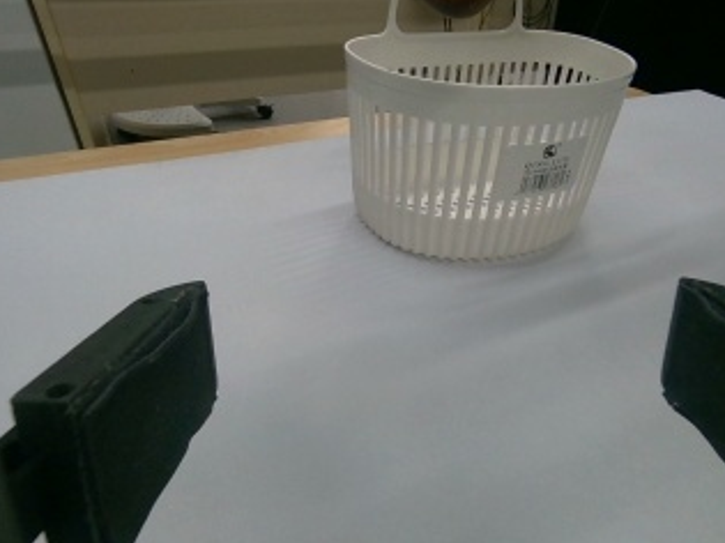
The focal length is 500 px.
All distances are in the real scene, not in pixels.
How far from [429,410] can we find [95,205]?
0.258 metres

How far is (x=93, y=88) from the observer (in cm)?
125.3

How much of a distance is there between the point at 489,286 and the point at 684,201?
0.191 metres

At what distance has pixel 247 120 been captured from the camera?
6.683ft

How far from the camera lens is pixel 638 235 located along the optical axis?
1.011 ft

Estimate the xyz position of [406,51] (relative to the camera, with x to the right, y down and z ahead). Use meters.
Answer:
(0.027, -0.134, 0.302)

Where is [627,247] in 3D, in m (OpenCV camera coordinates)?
(0.163, -0.015, 0.298)

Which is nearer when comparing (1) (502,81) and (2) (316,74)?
(1) (502,81)

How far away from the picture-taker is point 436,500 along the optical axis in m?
0.171

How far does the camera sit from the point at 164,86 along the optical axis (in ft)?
4.317

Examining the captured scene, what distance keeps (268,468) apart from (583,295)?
7.11 inches

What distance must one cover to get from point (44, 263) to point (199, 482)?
0.570 feet

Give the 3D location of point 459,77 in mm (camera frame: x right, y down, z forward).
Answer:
(64, -129, 327)

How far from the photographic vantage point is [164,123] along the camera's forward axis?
5.944ft

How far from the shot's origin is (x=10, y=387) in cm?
21.0

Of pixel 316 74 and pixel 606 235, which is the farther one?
pixel 316 74

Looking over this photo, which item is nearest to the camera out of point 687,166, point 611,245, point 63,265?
point 63,265

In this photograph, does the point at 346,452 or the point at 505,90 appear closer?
the point at 346,452

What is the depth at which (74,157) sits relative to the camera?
17.18 inches

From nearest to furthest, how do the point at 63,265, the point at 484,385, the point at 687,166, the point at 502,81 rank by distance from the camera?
the point at 484,385, the point at 63,265, the point at 502,81, the point at 687,166

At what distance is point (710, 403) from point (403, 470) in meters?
0.120

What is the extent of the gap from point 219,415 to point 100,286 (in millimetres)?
114

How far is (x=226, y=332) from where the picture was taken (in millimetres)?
237
